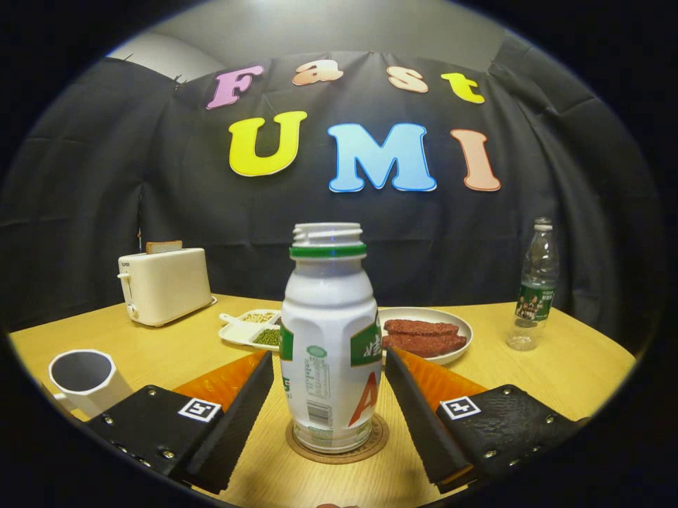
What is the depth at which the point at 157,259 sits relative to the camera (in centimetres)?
39.3

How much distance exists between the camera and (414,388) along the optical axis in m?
0.090

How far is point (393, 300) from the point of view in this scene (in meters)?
0.744

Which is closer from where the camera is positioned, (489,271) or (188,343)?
(188,343)

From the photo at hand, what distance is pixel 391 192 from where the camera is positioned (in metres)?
0.729

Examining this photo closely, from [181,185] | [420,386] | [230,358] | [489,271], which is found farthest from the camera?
[181,185]

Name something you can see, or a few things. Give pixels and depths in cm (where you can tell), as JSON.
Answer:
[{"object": "coaster", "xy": [337, 458]}, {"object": "cream toaster", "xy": [164, 285], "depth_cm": 40.8}, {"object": "round white plate", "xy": [465, 333], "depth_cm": 31.7}, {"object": "clear water bottle", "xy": [534, 289]}, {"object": "table", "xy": [580, 367]}, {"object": "cup", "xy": [85, 377]}]

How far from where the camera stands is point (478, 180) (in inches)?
27.01

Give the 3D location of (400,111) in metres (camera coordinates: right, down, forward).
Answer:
(0.239, -0.631, 0.708)

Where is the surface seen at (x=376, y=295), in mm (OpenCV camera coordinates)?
(124, 157, 752)

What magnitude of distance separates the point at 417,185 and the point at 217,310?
745mm

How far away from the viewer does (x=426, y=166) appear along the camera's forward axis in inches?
27.94

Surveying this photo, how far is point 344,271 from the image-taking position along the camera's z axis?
110 millimetres

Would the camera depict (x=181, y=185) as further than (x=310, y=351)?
Yes

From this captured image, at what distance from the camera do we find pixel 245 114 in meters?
0.780

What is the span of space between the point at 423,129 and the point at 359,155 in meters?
0.282

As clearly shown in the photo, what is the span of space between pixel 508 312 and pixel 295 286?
0.538 m

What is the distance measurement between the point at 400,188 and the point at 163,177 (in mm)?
1090
